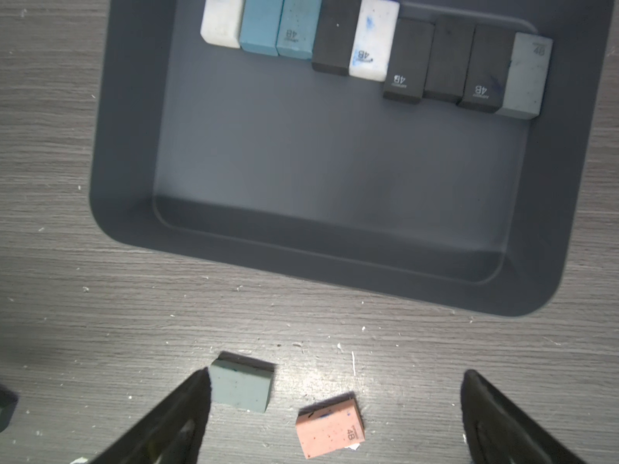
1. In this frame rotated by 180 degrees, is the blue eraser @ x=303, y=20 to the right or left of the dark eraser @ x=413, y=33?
Right
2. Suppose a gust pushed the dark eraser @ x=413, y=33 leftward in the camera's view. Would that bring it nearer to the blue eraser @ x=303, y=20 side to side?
Yes
